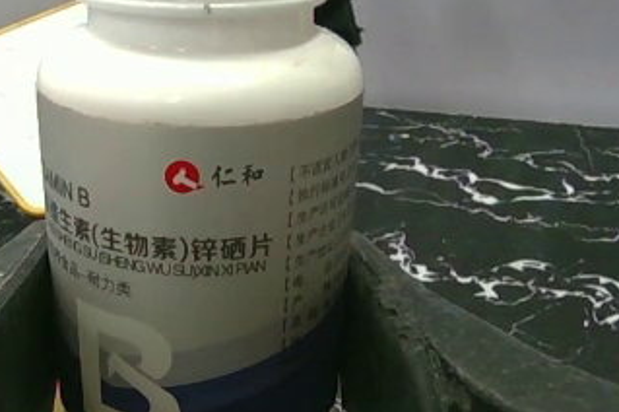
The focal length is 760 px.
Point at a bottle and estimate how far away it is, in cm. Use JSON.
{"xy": [198, 109], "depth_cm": 9.7}
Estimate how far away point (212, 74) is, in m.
0.099
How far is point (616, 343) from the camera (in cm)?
45.0
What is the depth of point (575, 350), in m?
0.451
